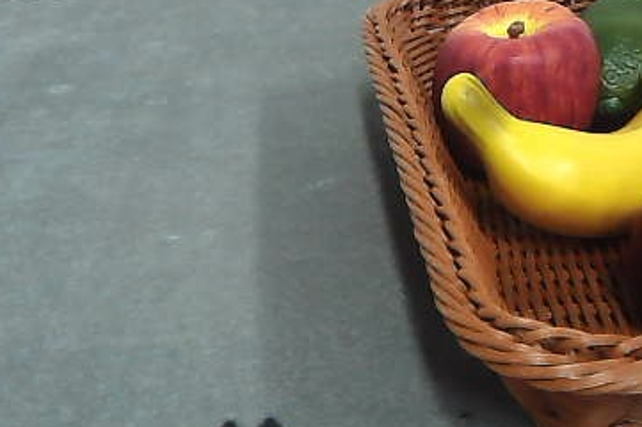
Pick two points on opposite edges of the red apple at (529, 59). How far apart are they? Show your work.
Real span ≈ 6.5 cm
Edges: (441, 47), (600, 70)
Span in pixels = √((600 − 441)² + (70 − 47)²) = 161 px
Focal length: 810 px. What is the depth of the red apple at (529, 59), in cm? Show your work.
Depth = focal length × real span / span in pixels = 810 × 6.5 / 161 = 32.7 cm
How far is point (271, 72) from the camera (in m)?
0.522
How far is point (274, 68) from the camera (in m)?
0.524
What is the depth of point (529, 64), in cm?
32.4
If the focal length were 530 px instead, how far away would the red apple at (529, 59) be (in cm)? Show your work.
Depth = focal length × real span / span in pixels = 530 × 6.5 / 161 = 21.4 cm
